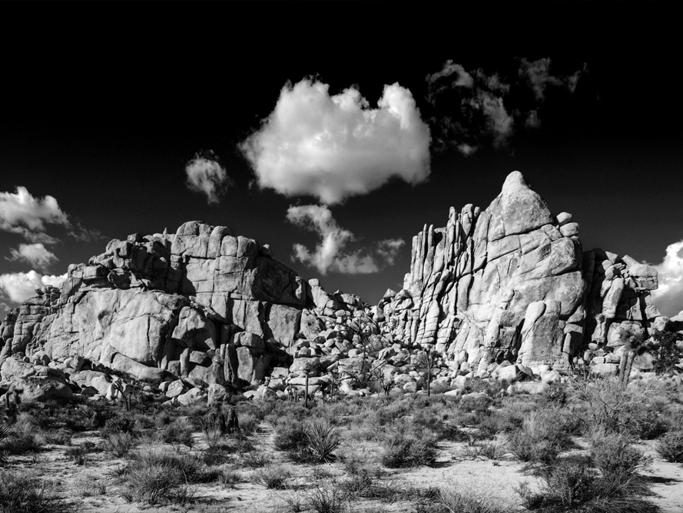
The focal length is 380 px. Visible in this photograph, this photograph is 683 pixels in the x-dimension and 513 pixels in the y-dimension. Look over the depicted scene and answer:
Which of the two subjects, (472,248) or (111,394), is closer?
(111,394)

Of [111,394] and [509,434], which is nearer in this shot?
[509,434]

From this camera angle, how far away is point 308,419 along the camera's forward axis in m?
23.4

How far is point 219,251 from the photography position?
2276 inches

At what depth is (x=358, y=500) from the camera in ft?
31.1

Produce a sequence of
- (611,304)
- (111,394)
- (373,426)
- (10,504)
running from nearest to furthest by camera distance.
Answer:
(10,504), (373,426), (111,394), (611,304)

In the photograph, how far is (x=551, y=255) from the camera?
48.7 m

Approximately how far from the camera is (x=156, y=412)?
2671 cm

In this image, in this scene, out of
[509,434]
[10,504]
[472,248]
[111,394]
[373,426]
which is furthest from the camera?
[472,248]

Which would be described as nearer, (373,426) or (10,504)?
(10,504)

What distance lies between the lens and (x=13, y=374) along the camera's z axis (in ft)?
143

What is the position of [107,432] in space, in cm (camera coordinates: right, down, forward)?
(-1119, 840, 1773)

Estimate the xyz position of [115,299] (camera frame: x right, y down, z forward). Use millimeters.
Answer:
(-30641, 5864, 50425)

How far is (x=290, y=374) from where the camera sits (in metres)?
47.2

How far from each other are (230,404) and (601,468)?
27.5 m

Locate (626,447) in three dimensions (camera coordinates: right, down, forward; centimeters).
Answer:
(863, 580, 1200)

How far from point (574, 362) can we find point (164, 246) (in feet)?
189

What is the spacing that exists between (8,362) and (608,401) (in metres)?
60.8

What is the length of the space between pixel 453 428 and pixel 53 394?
100ft

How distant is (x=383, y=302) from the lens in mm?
67703

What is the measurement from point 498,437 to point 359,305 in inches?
2038

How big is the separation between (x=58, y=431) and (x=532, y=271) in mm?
49612

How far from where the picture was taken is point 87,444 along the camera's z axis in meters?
15.2
